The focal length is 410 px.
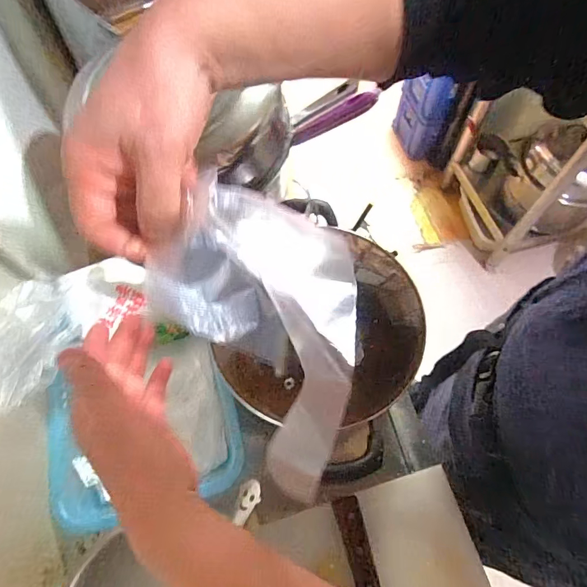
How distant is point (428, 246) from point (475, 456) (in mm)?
1390

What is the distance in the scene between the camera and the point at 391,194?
192.3cm

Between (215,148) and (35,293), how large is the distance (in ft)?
0.86

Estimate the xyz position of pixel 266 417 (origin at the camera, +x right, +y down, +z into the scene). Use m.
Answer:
(-0.029, 0.133, 0.442)

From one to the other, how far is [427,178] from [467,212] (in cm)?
25.4

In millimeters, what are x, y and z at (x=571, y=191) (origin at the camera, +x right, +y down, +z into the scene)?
(900, -330, 1336)

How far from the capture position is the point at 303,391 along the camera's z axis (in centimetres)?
27.9

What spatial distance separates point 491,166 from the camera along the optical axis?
1.64 m

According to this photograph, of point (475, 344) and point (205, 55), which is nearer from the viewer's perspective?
point (205, 55)

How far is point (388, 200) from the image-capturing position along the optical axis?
1931 millimetres

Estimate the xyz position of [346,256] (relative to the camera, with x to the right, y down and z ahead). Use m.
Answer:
(0.038, -0.026, 0.294)

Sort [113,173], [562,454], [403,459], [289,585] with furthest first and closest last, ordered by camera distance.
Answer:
[403,459] → [562,454] → [289,585] → [113,173]

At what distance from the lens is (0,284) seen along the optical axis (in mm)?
492

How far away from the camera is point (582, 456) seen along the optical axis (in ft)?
0.91

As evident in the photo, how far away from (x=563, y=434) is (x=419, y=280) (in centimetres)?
146.5

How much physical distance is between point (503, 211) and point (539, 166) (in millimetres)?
247

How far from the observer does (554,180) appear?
51.75 inches

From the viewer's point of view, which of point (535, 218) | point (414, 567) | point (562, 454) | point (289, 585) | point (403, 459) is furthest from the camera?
point (535, 218)

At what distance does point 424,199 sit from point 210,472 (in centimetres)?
164.2

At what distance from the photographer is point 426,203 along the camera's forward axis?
72.17 inches

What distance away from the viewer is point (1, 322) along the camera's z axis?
0.43 m

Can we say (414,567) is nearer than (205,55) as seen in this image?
No

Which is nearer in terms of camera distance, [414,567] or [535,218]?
[414,567]
